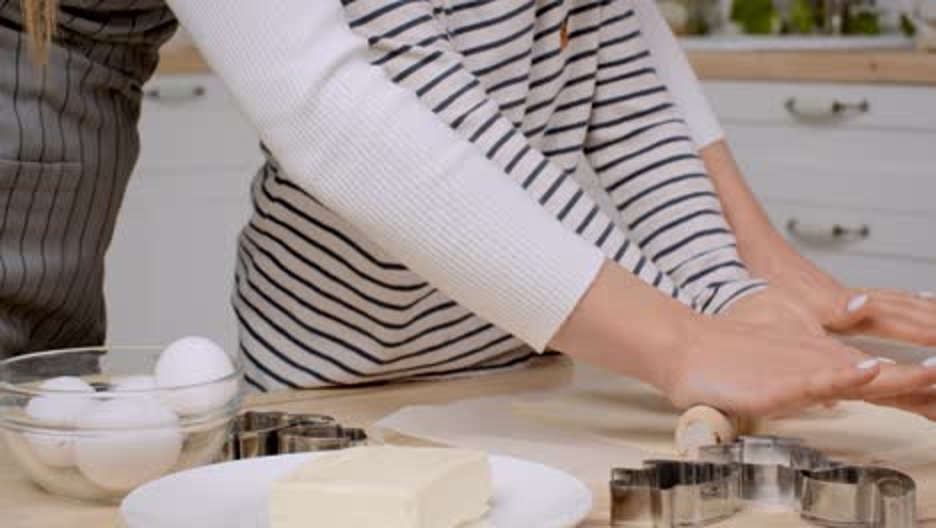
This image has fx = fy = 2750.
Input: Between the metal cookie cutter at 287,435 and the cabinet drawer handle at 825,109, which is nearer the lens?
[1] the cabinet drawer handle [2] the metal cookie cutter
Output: [2] the metal cookie cutter
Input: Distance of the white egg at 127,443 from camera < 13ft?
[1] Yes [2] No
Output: [1] Yes
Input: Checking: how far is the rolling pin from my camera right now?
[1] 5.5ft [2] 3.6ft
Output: [1] 5.5ft
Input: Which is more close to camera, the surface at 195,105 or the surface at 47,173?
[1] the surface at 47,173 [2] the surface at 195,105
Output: [1] the surface at 47,173
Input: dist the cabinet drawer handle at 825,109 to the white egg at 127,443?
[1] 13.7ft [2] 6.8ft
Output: [2] 6.8ft
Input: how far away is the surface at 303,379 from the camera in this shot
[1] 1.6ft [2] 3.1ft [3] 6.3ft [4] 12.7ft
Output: [3] 6.3ft
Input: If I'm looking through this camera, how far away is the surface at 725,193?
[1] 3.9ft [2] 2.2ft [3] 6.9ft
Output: [3] 6.9ft
